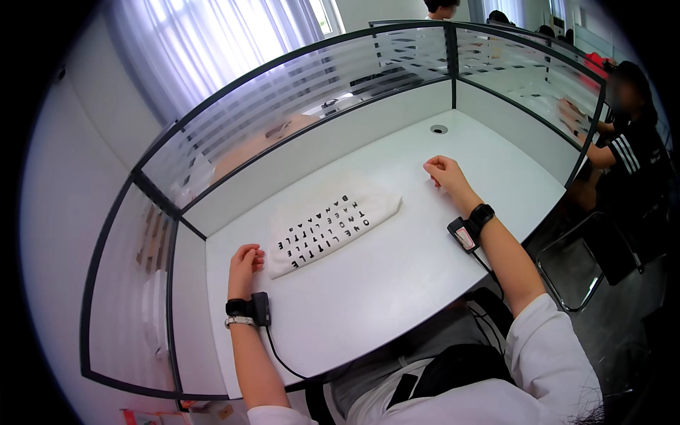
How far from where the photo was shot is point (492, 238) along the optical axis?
0.33m

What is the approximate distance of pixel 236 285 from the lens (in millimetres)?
394

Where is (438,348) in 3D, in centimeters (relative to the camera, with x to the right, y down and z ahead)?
(19.0, 26.8, 40.0)

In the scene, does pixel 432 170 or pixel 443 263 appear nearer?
pixel 443 263

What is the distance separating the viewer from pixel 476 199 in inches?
14.45

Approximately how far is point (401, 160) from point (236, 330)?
0.58 m

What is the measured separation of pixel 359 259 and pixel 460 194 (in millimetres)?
238

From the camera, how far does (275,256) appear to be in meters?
0.47

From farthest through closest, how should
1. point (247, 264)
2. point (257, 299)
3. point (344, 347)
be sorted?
point (247, 264)
point (257, 299)
point (344, 347)

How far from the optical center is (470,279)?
13.93 inches

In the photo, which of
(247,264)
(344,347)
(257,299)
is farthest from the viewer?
(247,264)

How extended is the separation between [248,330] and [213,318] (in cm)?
17.9

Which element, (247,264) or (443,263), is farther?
(247,264)

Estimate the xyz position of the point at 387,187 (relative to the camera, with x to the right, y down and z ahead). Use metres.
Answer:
(0.085, -0.097, 0.519)

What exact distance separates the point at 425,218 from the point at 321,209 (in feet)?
0.81

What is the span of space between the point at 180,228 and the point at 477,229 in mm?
742

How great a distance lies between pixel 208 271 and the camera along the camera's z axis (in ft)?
1.72

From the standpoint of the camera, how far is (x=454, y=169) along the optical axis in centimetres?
40.9

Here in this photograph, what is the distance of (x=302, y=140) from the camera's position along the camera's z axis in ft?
2.40

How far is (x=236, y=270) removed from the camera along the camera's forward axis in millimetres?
417

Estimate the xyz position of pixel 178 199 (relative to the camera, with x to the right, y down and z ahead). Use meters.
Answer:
(-0.520, -0.085, 0.494)

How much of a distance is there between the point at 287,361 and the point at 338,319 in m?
0.14
